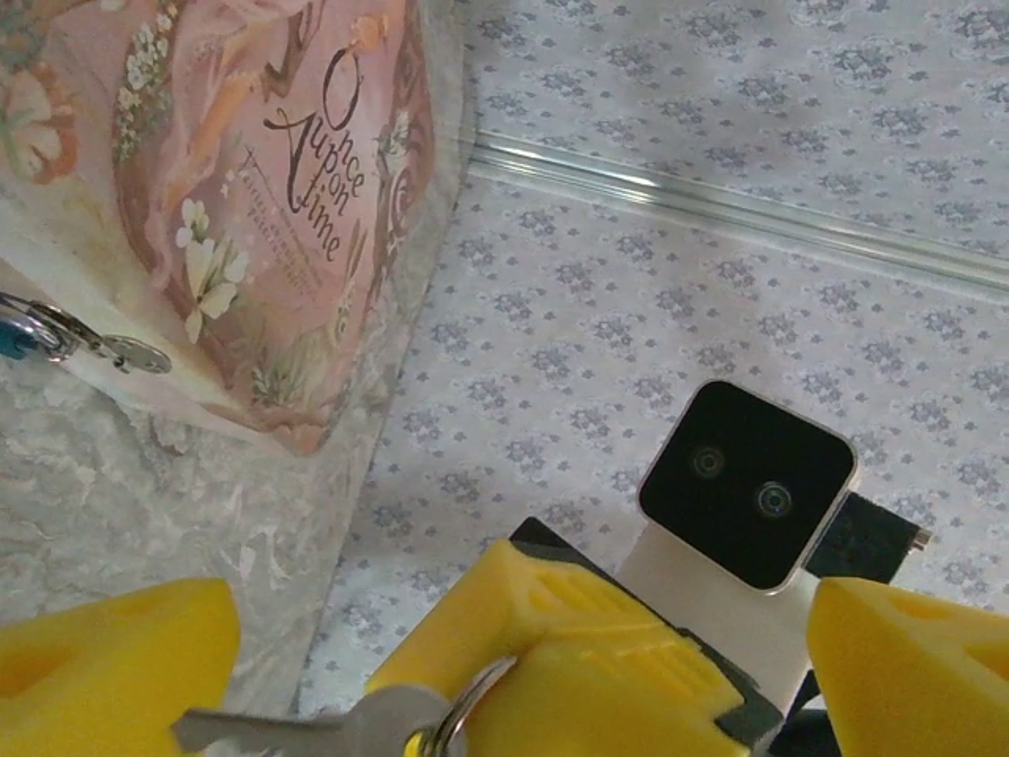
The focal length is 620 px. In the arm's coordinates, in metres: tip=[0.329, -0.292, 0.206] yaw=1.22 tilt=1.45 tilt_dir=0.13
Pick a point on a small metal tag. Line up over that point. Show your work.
Small metal tag: pixel (139, 357)
Going straight down, the gripper lands: left of the picture
Gap right in the picture ~ 0.017 m
Gap up in the picture ~ -0.066 m
Picture right, in the arm's axes = (cos(yaw), sin(yaw)) = (cos(1.22), sin(1.22)) = (0.344, 0.939)
Picture up, in the arm's axes = (-sin(yaw), cos(yaw)) = (-0.939, 0.344)
Move = gap right * picture right + gap up * picture up = 0.017 * (0.344, 0.939) + (-0.066) * (-0.939, 0.344) = (0.068, -0.007) m
Target = tip + move = (0.329, -0.292) + (0.068, -0.007) = (0.397, -0.299) m
Distance to move = sqrt(0.068**2 + (-0.007)**2) = 0.068 m
Lined up to begin with (within 0.02 m)? 0.068 >= 0.02, so no
